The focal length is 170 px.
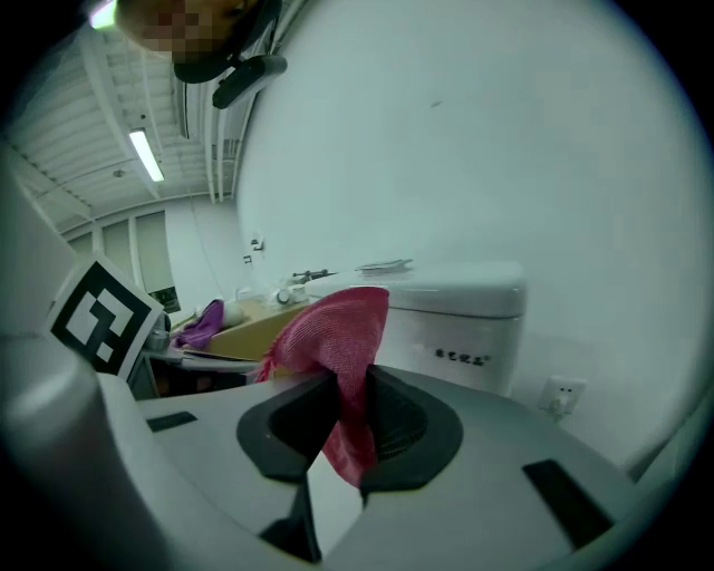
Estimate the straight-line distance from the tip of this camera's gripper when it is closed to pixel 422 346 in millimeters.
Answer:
94

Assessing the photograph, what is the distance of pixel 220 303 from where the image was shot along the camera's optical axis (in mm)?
380

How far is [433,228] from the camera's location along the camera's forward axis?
32.5 cm

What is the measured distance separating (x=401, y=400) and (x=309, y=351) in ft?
0.202

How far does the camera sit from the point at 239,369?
4.70 inches

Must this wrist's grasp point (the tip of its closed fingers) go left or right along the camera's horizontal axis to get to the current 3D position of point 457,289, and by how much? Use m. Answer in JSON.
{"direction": "right", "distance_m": 0.090}

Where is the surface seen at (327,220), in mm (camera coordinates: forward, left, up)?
(606, 99, 231)

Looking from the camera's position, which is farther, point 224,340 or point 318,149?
point 318,149

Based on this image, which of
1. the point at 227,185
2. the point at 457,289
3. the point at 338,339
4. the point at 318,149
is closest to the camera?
the point at 338,339

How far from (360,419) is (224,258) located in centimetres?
403.8

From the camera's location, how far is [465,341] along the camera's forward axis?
0.404 feet

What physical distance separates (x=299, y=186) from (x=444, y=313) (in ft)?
2.701

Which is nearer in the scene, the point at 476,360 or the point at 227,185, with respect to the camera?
the point at 476,360

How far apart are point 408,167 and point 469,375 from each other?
397mm

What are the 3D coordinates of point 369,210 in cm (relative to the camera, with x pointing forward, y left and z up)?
(44.3, -4.4, 19.8)

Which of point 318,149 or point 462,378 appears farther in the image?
point 318,149

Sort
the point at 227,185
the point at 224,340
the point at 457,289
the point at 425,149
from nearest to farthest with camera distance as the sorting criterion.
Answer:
the point at 457,289, the point at 425,149, the point at 224,340, the point at 227,185

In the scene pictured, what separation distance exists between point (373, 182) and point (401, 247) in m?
0.191

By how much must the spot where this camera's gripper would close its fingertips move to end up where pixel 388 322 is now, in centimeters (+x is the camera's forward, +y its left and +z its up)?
(8.1, -4.7, 0.6)

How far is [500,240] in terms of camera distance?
0.233 meters

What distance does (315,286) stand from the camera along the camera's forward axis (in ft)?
1.004

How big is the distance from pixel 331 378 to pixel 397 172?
42.4 centimetres

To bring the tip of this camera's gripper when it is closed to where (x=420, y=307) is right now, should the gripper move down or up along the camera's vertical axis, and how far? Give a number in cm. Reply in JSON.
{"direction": "up", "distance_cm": 2.9}

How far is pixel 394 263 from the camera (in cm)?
22.7

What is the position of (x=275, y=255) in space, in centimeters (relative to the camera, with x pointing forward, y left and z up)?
(125.0, 62.1, 20.5)

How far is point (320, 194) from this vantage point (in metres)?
0.599

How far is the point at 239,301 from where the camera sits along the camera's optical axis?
31.00 inches
